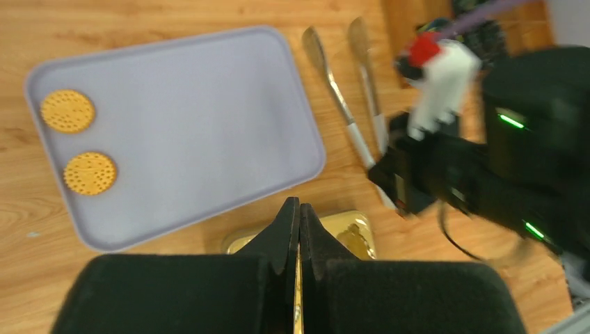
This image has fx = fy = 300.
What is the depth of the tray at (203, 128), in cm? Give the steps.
Physical size ≈ 31.4 cm
Edge pixels: (52, 167), (299, 79)
Apparent size = √((299 − 52)² + (167 − 79)²) = 262 px
Depth = focal length × physical size / apparent size = 300 × 31.4 / 262 = 36.0 cm
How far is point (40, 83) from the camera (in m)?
0.323
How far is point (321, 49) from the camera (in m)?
0.447
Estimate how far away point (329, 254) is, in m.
0.082
